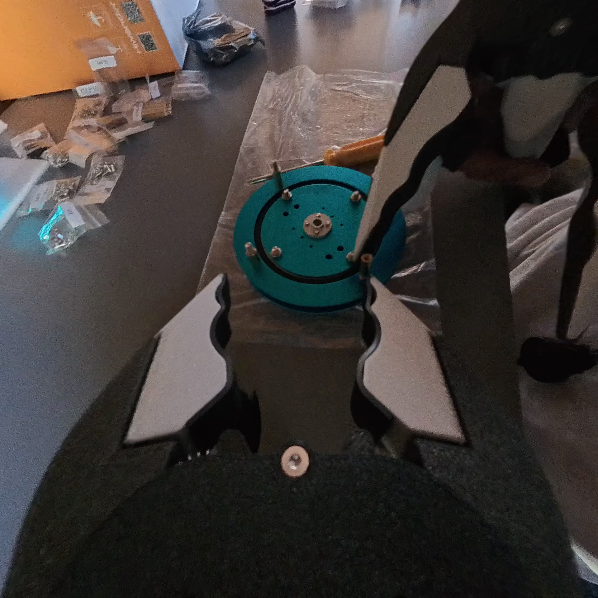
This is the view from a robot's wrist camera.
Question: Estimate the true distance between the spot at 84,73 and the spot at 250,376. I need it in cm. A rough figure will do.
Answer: Approximately 43 centimeters.

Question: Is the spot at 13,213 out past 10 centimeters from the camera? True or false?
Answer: True

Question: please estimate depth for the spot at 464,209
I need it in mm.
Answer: The camera is 201 millimeters from the spot at 464,209.

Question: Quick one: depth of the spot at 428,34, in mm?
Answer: The spot at 428,34 sits about 302 millimeters away.

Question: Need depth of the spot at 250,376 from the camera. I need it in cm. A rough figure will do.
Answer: Approximately 17 centimeters.

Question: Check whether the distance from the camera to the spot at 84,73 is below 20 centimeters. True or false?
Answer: False

